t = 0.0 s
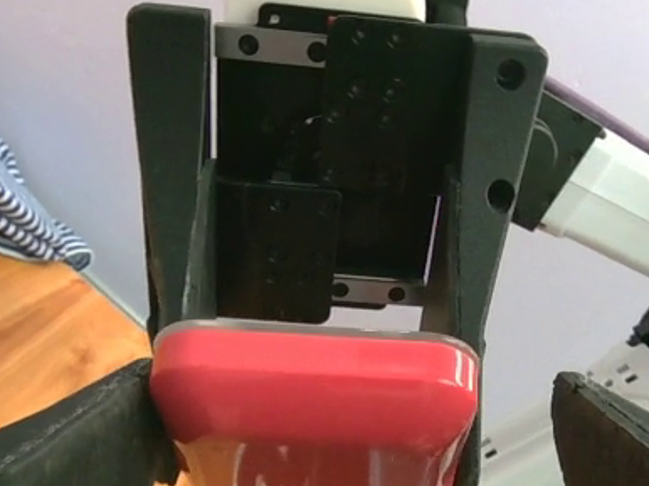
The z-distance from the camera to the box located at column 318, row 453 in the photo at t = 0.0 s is 12.3 cm.
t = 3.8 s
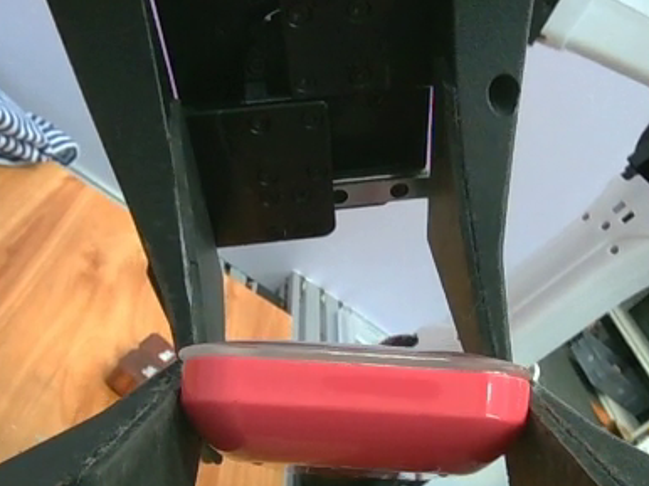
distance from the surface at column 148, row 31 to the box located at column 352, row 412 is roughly 9.5 cm
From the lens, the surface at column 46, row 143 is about 58.5 cm away.
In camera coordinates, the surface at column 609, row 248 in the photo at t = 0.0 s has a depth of 33.9 cm.
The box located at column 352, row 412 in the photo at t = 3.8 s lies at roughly 11.0 cm from the camera.
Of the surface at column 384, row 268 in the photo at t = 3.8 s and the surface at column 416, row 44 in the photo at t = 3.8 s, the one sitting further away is the surface at column 384, row 268 in the photo at t = 3.8 s.
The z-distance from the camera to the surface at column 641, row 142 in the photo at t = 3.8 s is 43.1 cm.
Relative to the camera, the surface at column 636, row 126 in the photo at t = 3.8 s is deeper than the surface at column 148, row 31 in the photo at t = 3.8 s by 56.2 cm.
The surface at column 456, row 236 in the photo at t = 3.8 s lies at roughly 16.8 cm from the camera.
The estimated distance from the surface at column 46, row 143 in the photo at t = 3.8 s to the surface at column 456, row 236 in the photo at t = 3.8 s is 50.5 cm.
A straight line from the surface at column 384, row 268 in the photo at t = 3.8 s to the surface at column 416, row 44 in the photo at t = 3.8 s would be 63.1 cm long.
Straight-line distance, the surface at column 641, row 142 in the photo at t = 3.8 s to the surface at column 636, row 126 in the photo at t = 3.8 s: 31.5 cm.
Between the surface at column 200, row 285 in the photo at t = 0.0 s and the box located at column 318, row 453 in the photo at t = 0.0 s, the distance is 6.5 cm.
